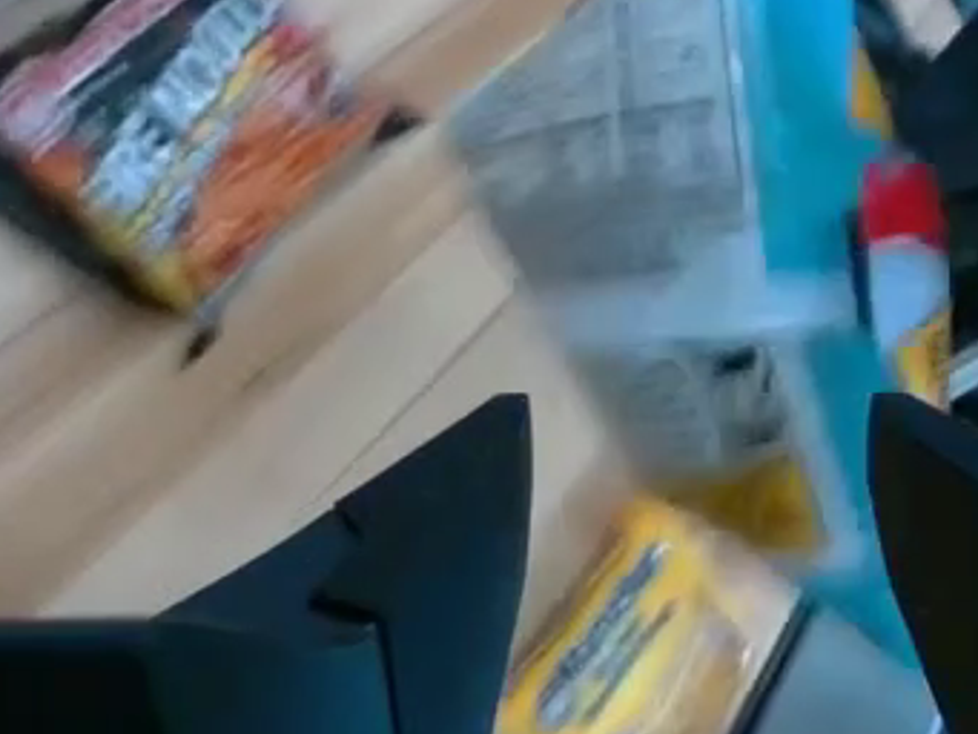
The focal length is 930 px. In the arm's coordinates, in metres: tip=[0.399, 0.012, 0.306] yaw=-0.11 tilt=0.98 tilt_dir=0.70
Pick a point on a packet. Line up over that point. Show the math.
Packet: pixel (167, 110)
Where the gripper would land: (6, 518)
Offset right in the picture ≈ 0.012 m
Offset up in the picture ≈ 0.134 m
Picture right, in the arm's axes = (cos(yaw), sin(yaw)) = (cos(-0.11), sin(-0.11)) = (0.994, -0.110)
Picture up, in the arm's axes = (-sin(yaw), cos(yaw)) = (0.110, 0.994)
Move = offset right · picture right + offset up · picture up = 0.012 · (0.994, -0.110) + 0.134 · (0.110, 0.994) = (0.027, 0.132) m
New position = tip + move = (0.399, 0.012) + (0.027, 0.132) = (0.426, 0.144) m
Length of the move = √(0.027² + 0.132²) = 0.135 m
Lined up to begin with (within 0.02 m)? 0.135 ≥ 0.02, so no
